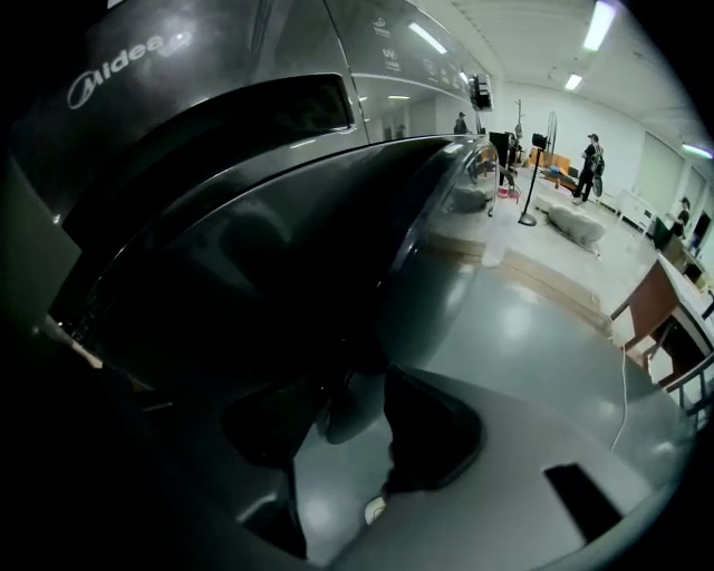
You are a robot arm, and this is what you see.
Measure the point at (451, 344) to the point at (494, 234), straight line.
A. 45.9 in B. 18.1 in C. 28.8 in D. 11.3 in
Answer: C. 28.8 in
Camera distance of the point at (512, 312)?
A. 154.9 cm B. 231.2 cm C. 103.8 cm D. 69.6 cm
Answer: D. 69.6 cm
